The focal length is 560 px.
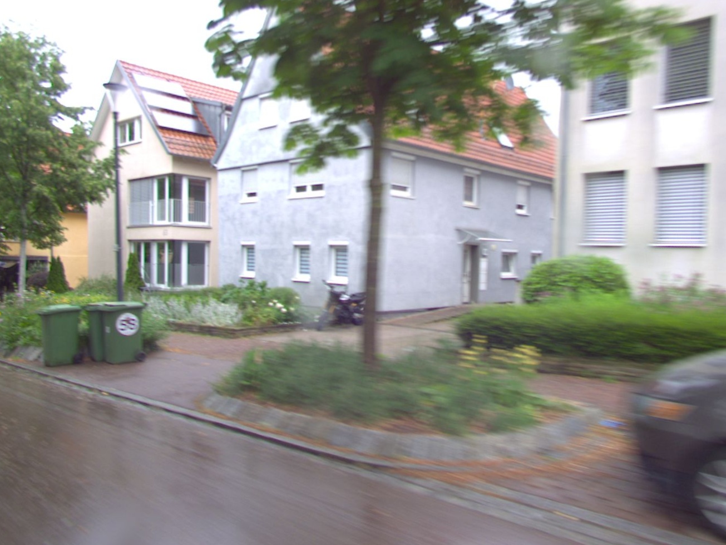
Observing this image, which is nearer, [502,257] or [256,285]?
[256,285]

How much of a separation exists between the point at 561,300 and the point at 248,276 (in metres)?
12.9

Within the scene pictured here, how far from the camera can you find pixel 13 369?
10192mm

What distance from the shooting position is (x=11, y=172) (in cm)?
1473

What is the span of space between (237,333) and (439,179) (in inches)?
335

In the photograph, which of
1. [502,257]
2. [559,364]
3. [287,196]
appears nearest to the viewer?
[559,364]

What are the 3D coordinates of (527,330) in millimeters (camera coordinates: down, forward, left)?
(874, 8545, -2549)

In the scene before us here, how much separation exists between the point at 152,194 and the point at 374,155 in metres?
21.3

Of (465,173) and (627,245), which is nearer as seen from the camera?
(627,245)

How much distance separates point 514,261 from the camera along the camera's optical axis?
2194cm

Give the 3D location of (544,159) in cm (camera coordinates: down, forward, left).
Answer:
(-491, 2474, -812)

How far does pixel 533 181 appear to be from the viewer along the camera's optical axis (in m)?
22.3

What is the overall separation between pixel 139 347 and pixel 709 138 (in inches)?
446

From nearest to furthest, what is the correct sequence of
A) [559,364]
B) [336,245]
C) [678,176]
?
1. [559,364]
2. [678,176]
3. [336,245]

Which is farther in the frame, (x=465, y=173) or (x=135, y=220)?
(x=135, y=220)

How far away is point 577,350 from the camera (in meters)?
8.04

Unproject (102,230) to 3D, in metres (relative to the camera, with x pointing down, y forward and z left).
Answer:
(-2.03, 28.06, 13.10)

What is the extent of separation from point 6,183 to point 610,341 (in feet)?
47.2

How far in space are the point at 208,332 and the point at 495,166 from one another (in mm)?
11670

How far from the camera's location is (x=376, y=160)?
5986 millimetres

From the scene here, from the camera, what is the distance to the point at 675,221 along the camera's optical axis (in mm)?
11157

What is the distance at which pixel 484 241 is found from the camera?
18413 millimetres

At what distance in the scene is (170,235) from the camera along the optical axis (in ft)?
77.6
